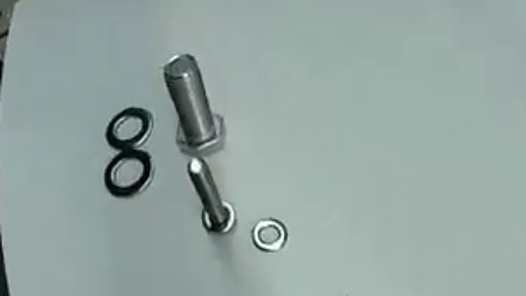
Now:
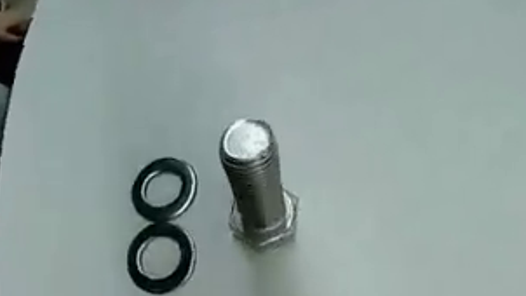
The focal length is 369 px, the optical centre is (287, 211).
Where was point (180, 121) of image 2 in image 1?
[139, 85]
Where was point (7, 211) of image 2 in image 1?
[7, 170]
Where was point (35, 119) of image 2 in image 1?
[24, 102]
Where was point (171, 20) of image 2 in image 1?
[127, 17]
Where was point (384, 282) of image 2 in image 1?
[293, 171]
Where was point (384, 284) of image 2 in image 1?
[293, 172]
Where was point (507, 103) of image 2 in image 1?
[394, 45]
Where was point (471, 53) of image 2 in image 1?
[364, 13]
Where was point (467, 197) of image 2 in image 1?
[357, 110]
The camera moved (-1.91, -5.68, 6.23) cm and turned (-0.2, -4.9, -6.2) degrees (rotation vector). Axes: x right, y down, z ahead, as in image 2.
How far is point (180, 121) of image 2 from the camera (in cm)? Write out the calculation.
Match in image 1: (139, 85)
Lens distortion: too large to triangulate
Depth ≈ 20.7 cm
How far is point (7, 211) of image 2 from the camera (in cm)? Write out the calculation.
Match in image 1: (7, 170)
Lens distortion: too large to triangulate
Depth ≈ 18.9 cm
